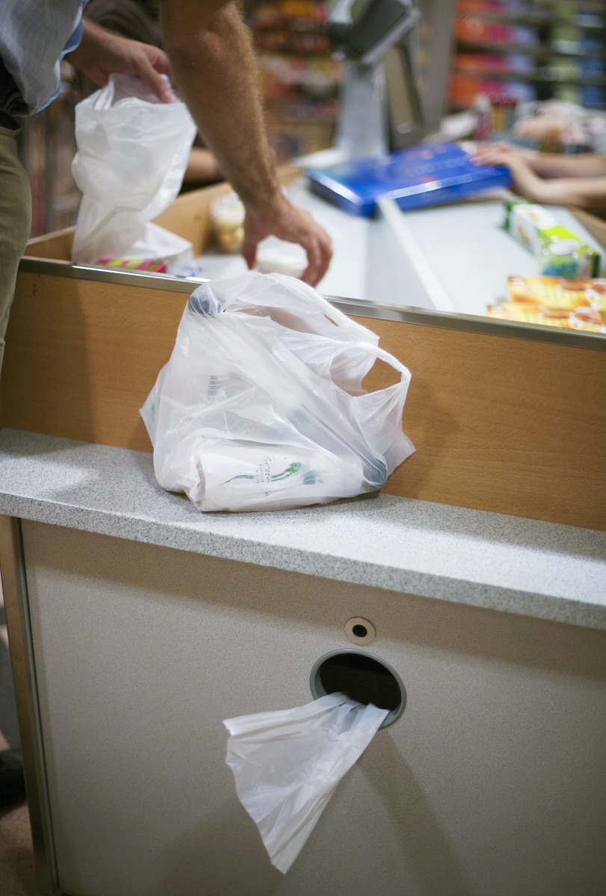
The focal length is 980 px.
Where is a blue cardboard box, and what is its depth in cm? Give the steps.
Location: (405, 179)
Edge pixels: (310, 187), (507, 170)
Apparent size = √((507 − 310)² + (187 − 170)²) = 198 px
Physical size ≈ 39.7 cm
Depth = focal length × physical size / apparent size = 980 × 39.7 / 198 = 196.5 cm
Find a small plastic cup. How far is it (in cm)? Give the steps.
Location: (229, 222)
Edge pixels: (226, 194), (232, 254)
Apparent size = √((232 − 226)² + (254 − 194)²) = 60 px
Physical size ≈ 10.0 cm
Depth = focal length × physical size / apparent size = 980 × 10.0 / 60 = 163.3 cm
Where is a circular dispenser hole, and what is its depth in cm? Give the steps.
Location: (360, 681)
Edge pixels: (315, 664), (405, 698)
Apparent size = √((405 − 315)² + (698 − 664)²) = 96 px
Physical size ≈ 10.0 cm
Depth = focal length × physical size / apparent size = 980 × 10.0 / 96 = 102.1 cm
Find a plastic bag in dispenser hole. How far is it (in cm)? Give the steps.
Location: (297, 765)
Edge pixels: (257, 826), (344, 695)
Apparent size = √((344 − 257)² + (826 − 695)²) = 157 px
Physical size ≈ 14.8 cm
Depth = focal length × physical size / apparent size = 980 × 14.8 / 157 = 92.4 cm
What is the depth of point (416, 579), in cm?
85.5
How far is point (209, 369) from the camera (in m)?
0.893
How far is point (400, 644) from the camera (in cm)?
92.2
